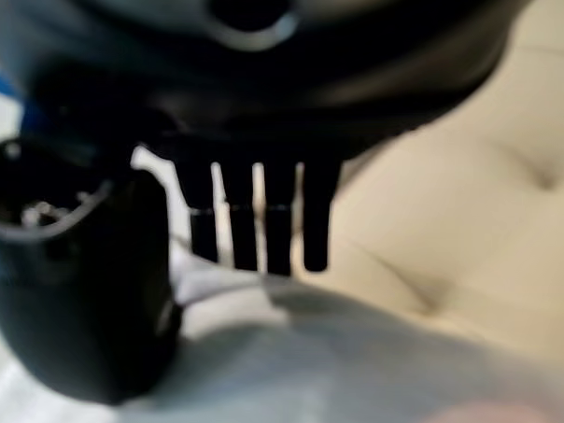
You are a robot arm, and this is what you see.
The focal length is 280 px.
Prompt: I want to know how far pixel <49, 409> is from the camera. (Unit: cm) A rough figure will do.
Response: I'd estimate 10 cm.

Prompt: What distance is pixel <222, 365> from the camera at (cm)? A rough figure will do.
Response: That's 10 cm.

Prompt: Quick one: depth of pixel <306, 405> (cm)? A rough figure will do.
Response: Somewhere near 9 cm.

Prompt: Can you tell how far pixel <373, 389> is from the camera (cm)? A rough figure will do.
Response: Roughly 10 cm.

